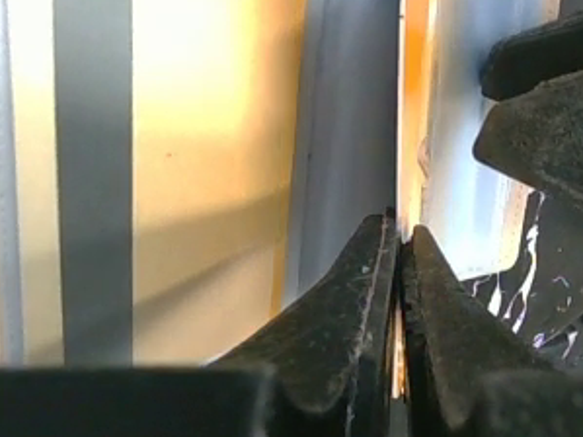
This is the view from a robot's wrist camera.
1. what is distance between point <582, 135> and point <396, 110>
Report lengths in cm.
The distance is about 4.8 cm.
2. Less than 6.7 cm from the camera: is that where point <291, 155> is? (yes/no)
No.
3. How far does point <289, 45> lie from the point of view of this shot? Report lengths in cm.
The camera is 14.8 cm from point <289, 45>.
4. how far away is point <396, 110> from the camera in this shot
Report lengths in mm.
174 mm or so.
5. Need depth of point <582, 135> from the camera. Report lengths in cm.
Point <582, 135> sits about 13.7 cm away.
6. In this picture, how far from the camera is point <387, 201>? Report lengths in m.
I'd say 0.184 m.
